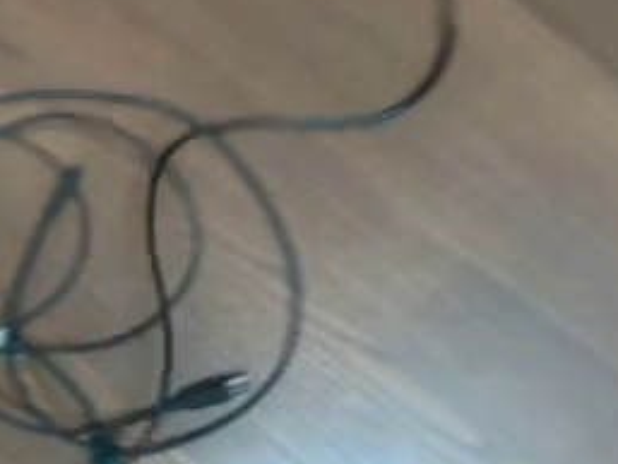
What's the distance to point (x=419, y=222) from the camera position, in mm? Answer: 503 mm
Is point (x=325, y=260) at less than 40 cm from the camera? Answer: no
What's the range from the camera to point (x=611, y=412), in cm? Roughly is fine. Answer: 50 cm
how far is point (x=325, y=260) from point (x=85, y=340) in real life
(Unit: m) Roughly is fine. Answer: 0.15 m
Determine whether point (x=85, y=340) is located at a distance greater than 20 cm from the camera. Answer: yes
